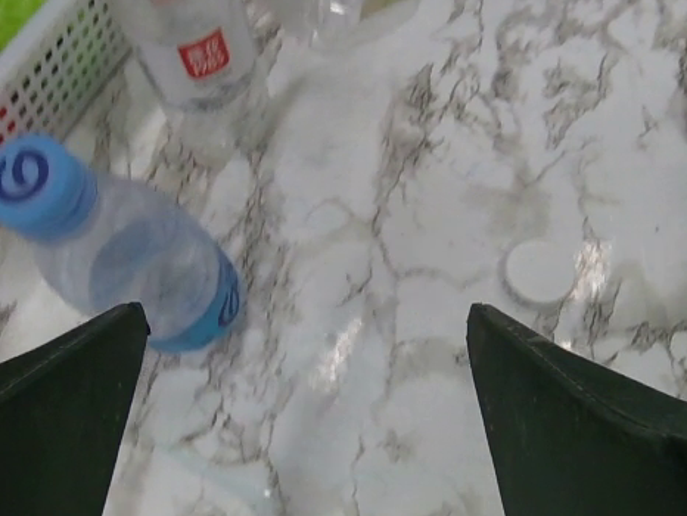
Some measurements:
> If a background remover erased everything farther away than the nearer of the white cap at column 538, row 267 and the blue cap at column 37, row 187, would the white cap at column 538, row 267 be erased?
yes
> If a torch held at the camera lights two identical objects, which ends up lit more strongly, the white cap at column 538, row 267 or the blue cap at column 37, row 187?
the blue cap
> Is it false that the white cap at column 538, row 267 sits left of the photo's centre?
yes
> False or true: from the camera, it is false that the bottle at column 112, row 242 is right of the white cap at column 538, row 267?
true
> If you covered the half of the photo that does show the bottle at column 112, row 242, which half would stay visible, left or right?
right
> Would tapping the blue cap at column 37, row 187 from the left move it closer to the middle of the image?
yes
